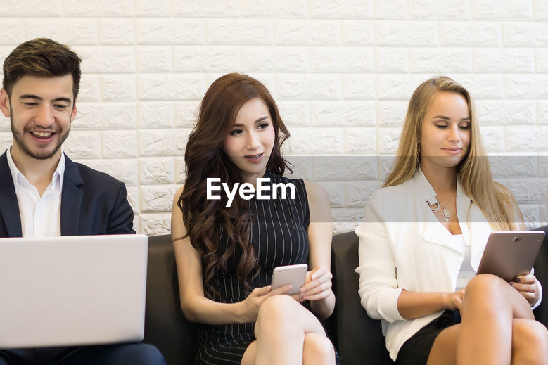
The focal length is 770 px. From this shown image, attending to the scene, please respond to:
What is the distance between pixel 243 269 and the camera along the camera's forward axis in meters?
2.48

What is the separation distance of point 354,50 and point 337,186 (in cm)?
54

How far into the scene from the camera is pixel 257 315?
7.47 feet

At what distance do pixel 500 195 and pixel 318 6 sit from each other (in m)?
1.02

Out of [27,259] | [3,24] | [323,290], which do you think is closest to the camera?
[27,259]

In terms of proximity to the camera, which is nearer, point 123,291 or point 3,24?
point 123,291

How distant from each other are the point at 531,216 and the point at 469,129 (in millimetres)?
675

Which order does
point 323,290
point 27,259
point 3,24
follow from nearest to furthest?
1. point 27,259
2. point 323,290
3. point 3,24

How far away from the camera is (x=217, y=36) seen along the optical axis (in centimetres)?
298

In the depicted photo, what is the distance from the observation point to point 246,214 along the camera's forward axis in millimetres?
2554

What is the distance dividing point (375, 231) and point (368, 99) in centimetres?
65

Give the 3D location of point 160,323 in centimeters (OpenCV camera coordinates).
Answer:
(-38, 47, 262)

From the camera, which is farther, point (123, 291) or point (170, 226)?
point (170, 226)

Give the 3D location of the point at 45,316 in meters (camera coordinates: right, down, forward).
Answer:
(-0.56, 0.33, 1.92)

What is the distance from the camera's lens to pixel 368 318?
2.67 meters

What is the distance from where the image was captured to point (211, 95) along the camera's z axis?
8.68ft

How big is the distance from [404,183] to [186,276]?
2.77 feet

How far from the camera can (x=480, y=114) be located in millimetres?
3131

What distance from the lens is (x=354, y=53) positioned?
306 centimetres

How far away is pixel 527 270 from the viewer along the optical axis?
2388 mm

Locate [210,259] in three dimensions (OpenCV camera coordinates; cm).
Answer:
(-20, 25, 249)

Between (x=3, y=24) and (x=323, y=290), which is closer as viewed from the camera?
(x=323, y=290)

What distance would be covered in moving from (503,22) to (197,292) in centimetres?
170
